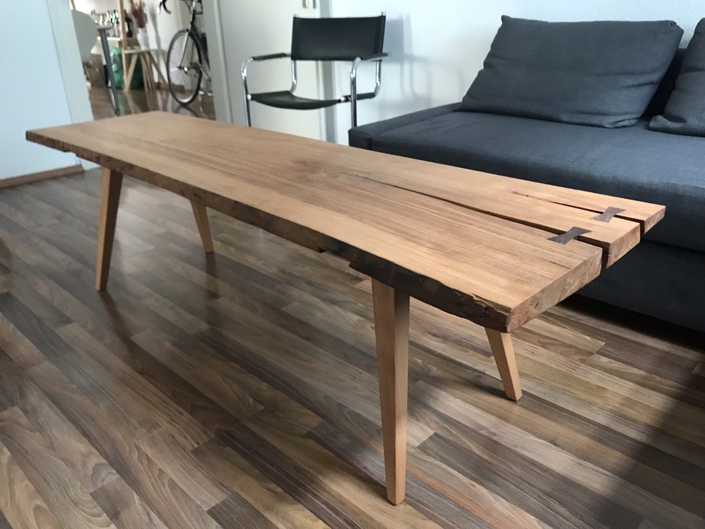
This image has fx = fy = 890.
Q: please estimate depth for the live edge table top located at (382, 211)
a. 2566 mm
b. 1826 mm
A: b. 1826 mm
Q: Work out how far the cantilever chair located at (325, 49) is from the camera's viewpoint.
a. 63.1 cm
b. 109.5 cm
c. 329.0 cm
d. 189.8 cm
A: c. 329.0 cm
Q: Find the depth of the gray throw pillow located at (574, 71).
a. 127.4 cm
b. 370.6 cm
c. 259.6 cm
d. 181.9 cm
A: c. 259.6 cm
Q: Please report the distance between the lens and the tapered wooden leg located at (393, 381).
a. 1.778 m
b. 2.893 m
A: a. 1.778 m
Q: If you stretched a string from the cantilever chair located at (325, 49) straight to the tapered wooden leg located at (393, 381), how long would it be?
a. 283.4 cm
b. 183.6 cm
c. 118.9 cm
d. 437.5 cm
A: b. 183.6 cm
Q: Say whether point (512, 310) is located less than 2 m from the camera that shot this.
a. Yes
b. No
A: a. Yes
